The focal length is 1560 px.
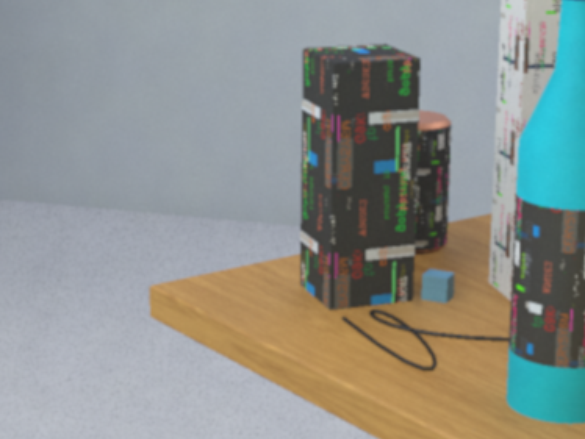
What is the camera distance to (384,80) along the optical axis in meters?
1.23

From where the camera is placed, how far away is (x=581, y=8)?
998 mm

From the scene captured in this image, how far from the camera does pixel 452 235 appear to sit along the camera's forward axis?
4.839 ft

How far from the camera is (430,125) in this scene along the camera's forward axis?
4.532 ft

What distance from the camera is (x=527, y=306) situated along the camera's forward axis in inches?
41.15

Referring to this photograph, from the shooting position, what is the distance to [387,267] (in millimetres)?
1274

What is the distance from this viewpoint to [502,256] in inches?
51.28

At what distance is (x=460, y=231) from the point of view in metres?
1.49
